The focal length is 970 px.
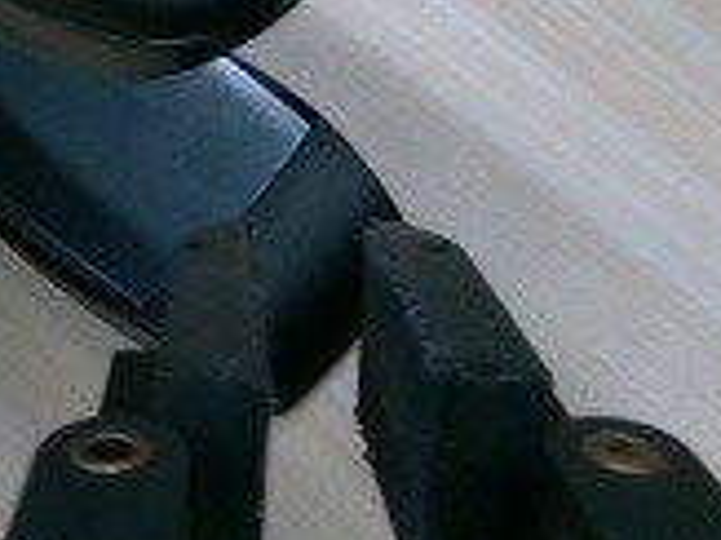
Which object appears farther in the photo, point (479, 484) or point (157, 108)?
point (157, 108)

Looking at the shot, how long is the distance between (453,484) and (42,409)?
100mm

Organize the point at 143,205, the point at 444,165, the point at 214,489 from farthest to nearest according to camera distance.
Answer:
the point at 444,165 → the point at 143,205 → the point at 214,489

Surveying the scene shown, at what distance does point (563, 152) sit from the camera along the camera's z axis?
0.178m

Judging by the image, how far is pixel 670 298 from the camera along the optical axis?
0.555 feet

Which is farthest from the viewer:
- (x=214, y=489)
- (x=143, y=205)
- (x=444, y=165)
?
(x=444, y=165)

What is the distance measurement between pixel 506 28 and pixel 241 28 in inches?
4.55

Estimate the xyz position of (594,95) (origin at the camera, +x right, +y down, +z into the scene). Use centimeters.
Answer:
(4.2, -3.2, 18.3)

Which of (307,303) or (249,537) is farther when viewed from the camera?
(307,303)

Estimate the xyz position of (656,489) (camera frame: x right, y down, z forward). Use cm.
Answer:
(2.0, 1.5, 7.0)

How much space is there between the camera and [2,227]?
0.162 metres

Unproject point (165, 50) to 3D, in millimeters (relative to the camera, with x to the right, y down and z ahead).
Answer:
(-17, -19, 80)

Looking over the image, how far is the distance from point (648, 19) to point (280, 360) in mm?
97

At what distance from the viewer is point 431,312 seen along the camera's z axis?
0.086 metres

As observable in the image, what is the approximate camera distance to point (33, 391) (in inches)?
6.22

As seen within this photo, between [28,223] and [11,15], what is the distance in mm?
73

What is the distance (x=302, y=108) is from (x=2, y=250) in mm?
60

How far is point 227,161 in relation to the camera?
15.6cm

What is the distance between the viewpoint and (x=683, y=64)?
0.186 m

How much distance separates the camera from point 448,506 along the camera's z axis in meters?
0.078

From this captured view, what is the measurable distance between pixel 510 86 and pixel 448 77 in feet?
0.037

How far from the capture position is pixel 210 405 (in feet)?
0.228

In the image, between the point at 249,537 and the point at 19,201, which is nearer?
the point at 249,537
